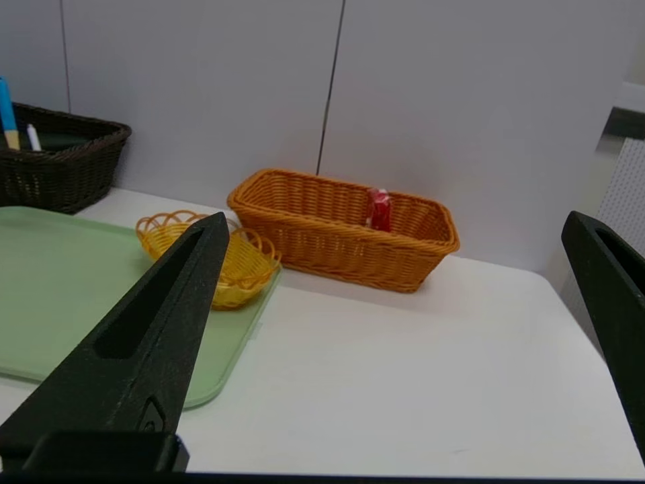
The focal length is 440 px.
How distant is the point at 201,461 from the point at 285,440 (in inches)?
2.34

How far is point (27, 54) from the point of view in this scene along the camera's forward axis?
2.240 feet

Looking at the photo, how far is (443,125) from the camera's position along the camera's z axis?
62.8 centimetres

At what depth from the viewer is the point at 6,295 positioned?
0.439 m

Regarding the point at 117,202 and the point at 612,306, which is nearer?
the point at 612,306

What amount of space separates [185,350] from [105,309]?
1.285 feet

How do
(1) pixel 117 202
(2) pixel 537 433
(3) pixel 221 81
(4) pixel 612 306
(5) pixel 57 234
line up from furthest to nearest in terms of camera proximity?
(1) pixel 117 202 > (3) pixel 221 81 > (5) pixel 57 234 > (2) pixel 537 433 > (4) pixel 612 306

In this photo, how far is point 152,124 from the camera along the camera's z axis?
2.282 ft

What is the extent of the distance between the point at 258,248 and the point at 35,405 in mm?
443

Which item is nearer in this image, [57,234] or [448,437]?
[448,437]

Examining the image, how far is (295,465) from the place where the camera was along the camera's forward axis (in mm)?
305

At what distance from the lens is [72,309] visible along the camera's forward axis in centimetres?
43.4

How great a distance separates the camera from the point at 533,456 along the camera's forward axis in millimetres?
340

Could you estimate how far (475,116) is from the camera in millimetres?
616

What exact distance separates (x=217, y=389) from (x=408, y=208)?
0.413 meters

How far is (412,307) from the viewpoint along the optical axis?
538mm

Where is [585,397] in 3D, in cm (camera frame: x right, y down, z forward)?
(26.7, 15.8, 42.1)

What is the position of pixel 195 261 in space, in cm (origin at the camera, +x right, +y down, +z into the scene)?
(-2.9, 0.4, 10.3)

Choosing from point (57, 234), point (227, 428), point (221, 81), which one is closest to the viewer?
point (227, 428)

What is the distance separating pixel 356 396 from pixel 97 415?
33.5cm

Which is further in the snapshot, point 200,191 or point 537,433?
point 200,191

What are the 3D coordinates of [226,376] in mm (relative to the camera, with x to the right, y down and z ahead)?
(-80, 112, 370)

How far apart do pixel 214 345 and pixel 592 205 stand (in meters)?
0.592
